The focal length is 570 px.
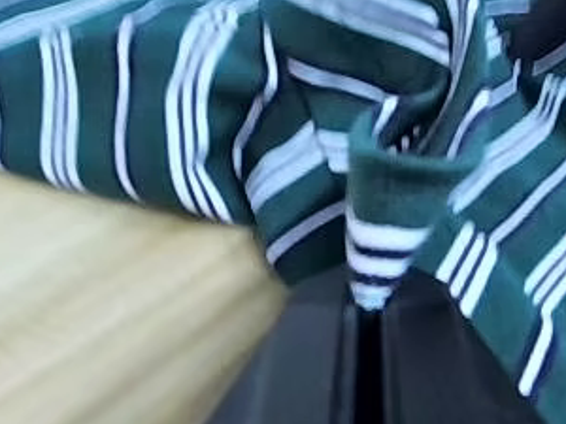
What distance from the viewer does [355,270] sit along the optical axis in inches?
3.10

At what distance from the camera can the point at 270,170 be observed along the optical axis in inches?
5.71

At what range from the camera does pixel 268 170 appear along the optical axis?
0.478 feet

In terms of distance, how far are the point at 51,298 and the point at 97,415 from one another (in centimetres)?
3.3

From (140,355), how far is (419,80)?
8.6cm

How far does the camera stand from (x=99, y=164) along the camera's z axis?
6.32 inches

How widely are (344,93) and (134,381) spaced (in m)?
0.079

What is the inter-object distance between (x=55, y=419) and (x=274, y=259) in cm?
6.0

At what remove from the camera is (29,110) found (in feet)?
0.540

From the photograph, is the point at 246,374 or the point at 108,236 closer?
the point at 246,374

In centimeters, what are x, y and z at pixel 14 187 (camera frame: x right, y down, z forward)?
(-7.2, -0.6, 16.0)

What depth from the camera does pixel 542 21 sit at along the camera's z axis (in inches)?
9.15

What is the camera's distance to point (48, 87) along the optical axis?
0.165m

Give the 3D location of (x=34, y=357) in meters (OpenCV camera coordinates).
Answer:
(-0.054, 0.032, 0.128)

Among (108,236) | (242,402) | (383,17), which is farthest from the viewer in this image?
(108,236)

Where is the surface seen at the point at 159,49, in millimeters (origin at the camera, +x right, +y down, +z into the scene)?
(-33, -44, 162)

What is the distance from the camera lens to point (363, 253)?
78 mm

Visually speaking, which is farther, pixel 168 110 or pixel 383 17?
pixel 168 110

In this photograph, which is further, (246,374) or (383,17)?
(383,17)

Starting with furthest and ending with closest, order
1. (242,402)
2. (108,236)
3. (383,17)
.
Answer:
1. (108,236)
2. (383,17)
3. (242,402)

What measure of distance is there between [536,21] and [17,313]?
0.711ft

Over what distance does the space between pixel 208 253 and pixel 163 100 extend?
0.141ft

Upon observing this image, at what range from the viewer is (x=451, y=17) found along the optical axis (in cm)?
10.1
